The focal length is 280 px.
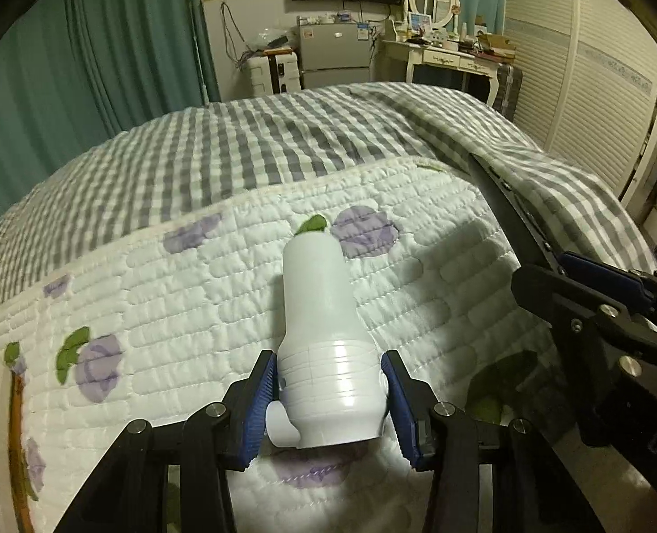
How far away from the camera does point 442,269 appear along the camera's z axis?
14.9 cm

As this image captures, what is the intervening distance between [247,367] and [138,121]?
2.203m

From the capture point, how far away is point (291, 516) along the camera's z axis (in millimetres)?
83

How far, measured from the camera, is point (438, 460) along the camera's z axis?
0.056 m

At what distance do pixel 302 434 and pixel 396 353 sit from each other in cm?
4.9

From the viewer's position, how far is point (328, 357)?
92 mm

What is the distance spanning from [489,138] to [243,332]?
30.9 centimetres

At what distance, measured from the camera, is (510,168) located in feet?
0.486

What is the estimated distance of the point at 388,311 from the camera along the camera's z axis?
14.2 cm

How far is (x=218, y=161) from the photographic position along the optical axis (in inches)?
8.46

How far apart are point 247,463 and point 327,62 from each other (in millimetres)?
1689

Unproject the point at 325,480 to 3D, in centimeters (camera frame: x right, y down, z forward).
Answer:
(-0.1, 9.5, 9.6)

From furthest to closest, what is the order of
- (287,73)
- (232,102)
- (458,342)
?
1. (287,73)
2. (232,102)
3. (458,342)

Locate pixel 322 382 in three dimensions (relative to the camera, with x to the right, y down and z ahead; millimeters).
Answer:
(-2, 39, 88)

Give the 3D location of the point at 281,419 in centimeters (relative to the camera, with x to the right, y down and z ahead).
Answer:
(-1.7, 5.4, 8.6)

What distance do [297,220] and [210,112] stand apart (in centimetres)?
23.2

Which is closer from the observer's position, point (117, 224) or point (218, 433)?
point (218, 433)

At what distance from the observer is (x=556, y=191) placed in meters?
0.120

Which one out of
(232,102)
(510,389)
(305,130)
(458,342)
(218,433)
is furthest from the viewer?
(232,102)

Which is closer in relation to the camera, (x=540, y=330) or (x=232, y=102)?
(x=540, y=330)

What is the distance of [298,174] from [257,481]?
0.654ft

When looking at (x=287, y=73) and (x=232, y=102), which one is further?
(x=287, y=73)

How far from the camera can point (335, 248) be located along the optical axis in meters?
0.139
